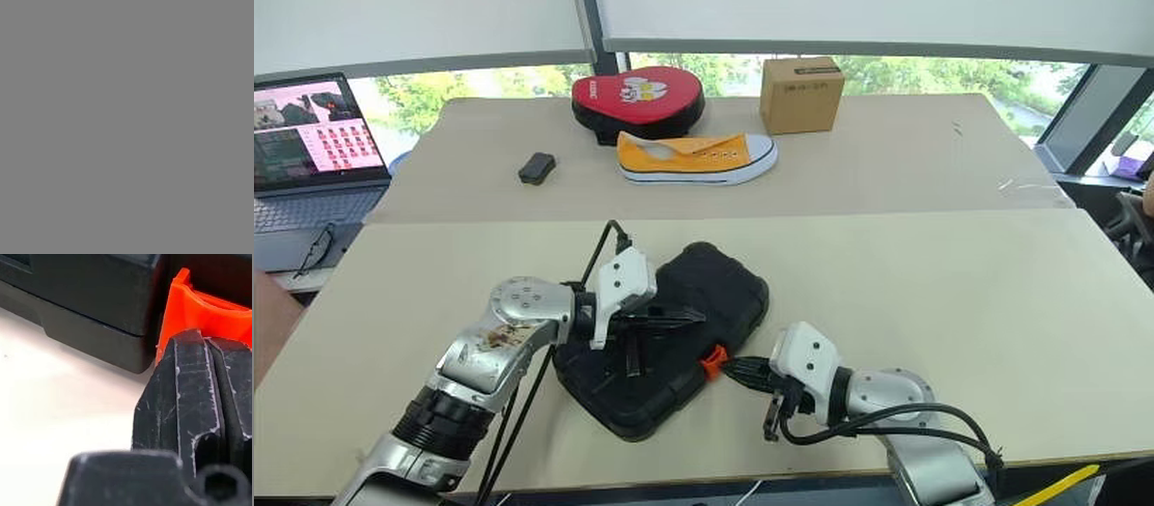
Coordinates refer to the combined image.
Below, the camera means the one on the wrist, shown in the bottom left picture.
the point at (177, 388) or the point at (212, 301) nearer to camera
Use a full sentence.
In this photo, of the point at (177, 388) and the point at (212, 301), the one closer to the camera is the point at (177, 388).
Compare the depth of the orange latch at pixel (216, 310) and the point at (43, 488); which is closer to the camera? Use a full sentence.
Between the orange latch at pixel (216, 310) and the point at (43, 488), the one closer to the camera is the orange latch at pixel (216, 310).
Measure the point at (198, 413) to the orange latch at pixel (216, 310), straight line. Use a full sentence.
Taking depth into account, the point at (198, 413) and the orange latch at pixel (216, 310) are 3.7 cm apart.
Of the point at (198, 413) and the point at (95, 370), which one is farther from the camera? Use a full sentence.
Comparing how far the point at (95, 370) and the point at (198, 413) are from the camera, the farther is the point at (95, 370).
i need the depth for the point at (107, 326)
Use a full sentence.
The point at (107, 326) appears at a camera distance of 13.0 cm.
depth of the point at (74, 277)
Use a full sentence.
The scene depth at the point at (74, 277) is 11.9 cm.
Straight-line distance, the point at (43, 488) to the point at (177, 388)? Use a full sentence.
The estimated distance from the point at (177, 388) to the point at (43, 488) is 7.4 cm.
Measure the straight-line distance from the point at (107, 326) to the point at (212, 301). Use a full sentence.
The point at (107, 326) and the point at (212, 301) are 3.8 cm apart.
